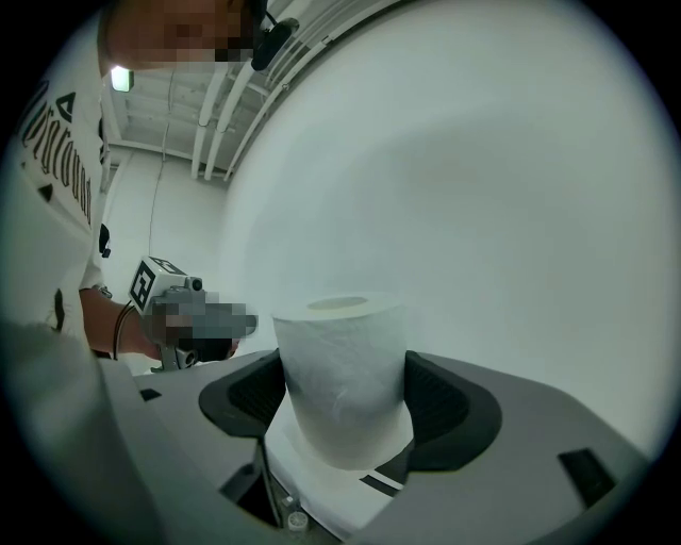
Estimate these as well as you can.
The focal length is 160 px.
From the camera, how far is the point at (457, 278), in metres? -> 0.164 metres.
Which is further into the scene, the point at (298, 244) or the point at (314, 366)? -> The point at (298, 244) is the more distant one.
I'd like to know which is nearer the camera: the point at (304, 298) or the point at (289, 352). -> Should be the point at (289, 352).
How far off is the point at (289, 352) from the point at (457, 278), in metres? -> Somewhere around 0.188 metres.
Determine the distance from the point at (304, 298) to the point at (464, 252). (in metres) -> About 0.304 metres.
Can you tell how far the point at (219, 294) is from the camera, in metres? -> 1.249 metres.
Depth estimate for the point at (464, 252), please. (in metres) -> The camera is 0.160 metres from the point at (464, 252).
Find the real distance, not the image one, between the point at (314, 366) and the point at (298, 244). (in metres) -> Close to 0.352 metres.
